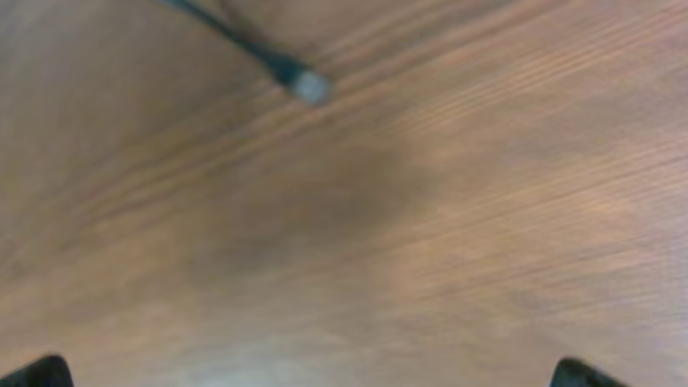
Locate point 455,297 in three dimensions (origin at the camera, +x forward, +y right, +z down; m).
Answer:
(0.218, 0.049, 0.047)

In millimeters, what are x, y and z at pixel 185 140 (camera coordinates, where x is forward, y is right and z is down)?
(285, -94, -32)

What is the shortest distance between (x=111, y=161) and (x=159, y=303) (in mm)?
100

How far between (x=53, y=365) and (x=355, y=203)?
0.168 m

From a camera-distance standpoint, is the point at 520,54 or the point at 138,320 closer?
the point at 520,54

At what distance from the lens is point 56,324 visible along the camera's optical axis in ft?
1.111

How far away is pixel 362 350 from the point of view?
237mm

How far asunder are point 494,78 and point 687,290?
4.25 inches

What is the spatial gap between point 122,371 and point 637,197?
1.008 ft

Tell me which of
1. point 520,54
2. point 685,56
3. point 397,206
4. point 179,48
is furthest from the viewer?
point 179,48

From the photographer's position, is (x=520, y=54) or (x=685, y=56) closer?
(x=685, y=56)

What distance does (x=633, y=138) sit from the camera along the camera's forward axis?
19.1 centimetres

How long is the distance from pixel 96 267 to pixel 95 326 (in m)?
0.041

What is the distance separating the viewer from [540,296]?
0.204 metres

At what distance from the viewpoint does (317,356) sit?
0.813 ft

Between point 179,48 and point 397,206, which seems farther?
point 179,48

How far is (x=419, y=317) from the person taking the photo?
0.739 ft

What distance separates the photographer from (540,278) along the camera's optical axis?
20.4 cm

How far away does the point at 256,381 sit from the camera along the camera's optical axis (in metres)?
0.264

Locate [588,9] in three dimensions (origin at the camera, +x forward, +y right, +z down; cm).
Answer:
(19.8, 9.5, -7.1)

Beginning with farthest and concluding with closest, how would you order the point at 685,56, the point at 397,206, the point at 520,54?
the point at 397,206
the point at 520,54
the point at 685,56

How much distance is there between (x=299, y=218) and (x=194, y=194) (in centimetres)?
7.3

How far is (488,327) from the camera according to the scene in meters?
0.212
